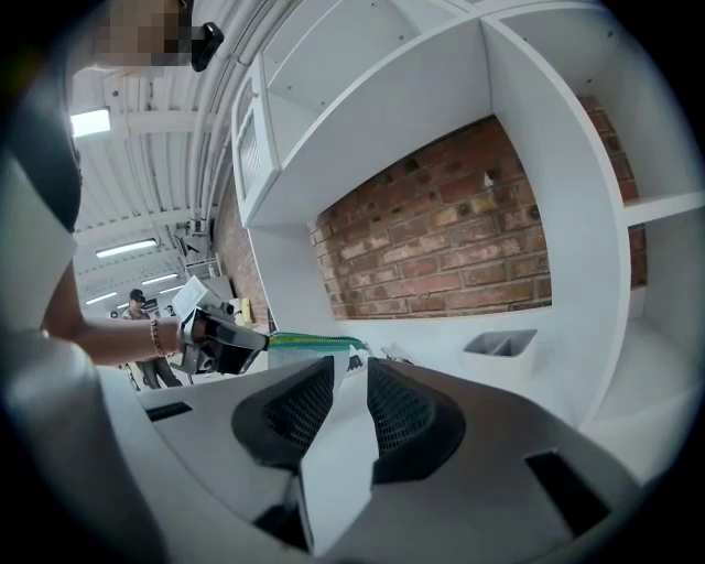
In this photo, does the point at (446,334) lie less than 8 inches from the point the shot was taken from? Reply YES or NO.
NO.
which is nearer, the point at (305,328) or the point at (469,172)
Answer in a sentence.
The point at (469,172) is closest.
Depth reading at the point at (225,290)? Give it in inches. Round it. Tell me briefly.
About 86 inches from the camera.
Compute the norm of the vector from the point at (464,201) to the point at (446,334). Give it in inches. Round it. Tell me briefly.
Approximately 14 inches.
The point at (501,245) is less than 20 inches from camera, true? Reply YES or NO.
YES.
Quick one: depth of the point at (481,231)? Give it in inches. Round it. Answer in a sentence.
I'd say 14 inches.
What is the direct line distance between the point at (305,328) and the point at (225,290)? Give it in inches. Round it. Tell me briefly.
Approximately 93 inches.
